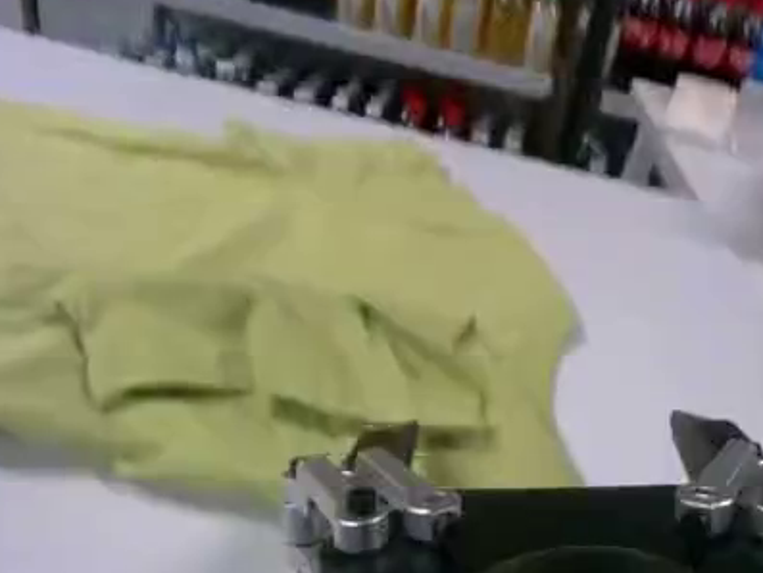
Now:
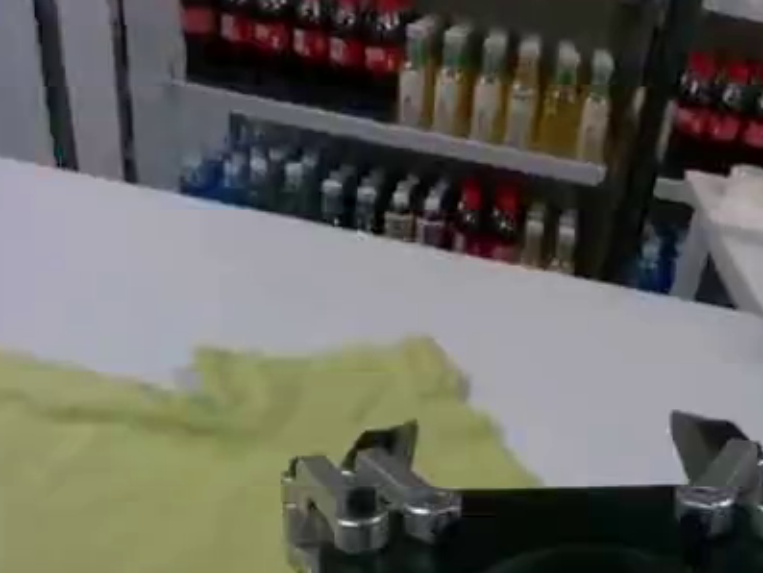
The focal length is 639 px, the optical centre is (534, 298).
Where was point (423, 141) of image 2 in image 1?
[364, 41]
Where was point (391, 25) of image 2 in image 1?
out of view
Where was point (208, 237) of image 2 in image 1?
[114, 90]
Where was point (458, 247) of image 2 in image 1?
hidden
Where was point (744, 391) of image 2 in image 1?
[677, 260]
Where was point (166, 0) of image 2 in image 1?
out of view
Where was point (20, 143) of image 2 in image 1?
out of view
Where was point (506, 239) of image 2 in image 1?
hidden
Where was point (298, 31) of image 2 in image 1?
out of view
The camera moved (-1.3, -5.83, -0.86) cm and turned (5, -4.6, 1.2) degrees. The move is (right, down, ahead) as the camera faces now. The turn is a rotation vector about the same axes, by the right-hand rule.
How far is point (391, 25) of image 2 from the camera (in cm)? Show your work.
Same point in image 1: out of view, so can't triangulate
Depth ≈ 121.4 cm
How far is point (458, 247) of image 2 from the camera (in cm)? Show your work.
Same point in image 1: hidden, so can't triangulate
Depth ≈ 135.1 cm
